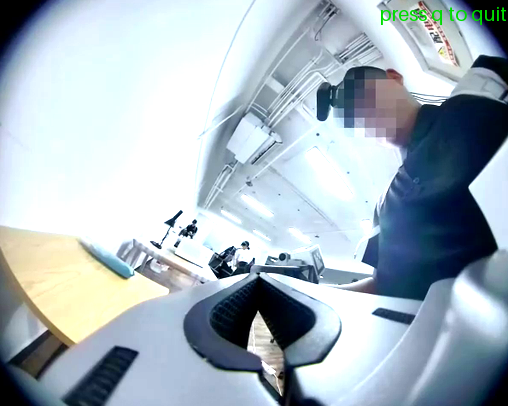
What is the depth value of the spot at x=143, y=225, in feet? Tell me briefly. It's 4.2 feet away.
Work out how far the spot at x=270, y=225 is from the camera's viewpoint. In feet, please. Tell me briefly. Depth: 18.6 feet.
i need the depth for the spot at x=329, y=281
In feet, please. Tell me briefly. Somewhere near 14.6 feet.
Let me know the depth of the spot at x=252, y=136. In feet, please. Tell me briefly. 7.0 feet from the camera.
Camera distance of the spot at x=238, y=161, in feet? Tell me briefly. The spot at x=238, y=161 sits about 9.1 feet away.
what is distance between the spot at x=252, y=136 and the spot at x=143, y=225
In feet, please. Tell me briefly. Just about 6.9 feet.
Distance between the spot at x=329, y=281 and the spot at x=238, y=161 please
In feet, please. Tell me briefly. Around 18.9 feet, point to point.
